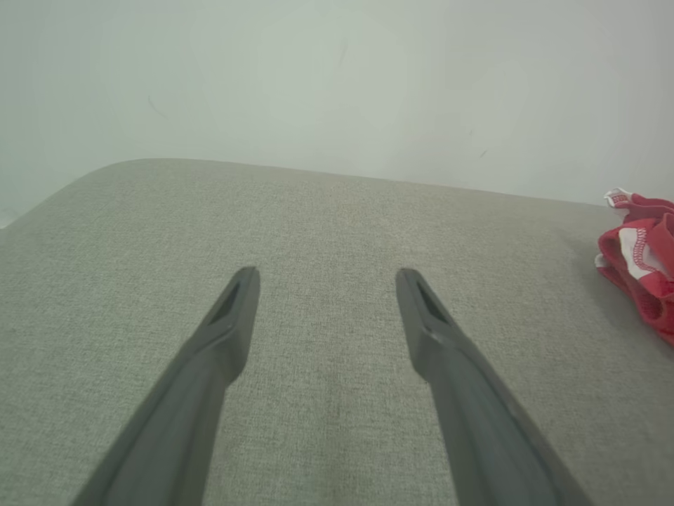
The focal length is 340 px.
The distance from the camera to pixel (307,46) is 539mm.
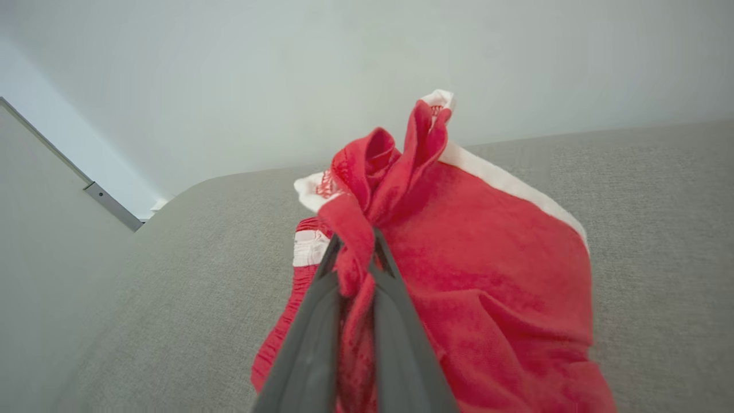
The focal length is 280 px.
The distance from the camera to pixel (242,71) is 557mm.
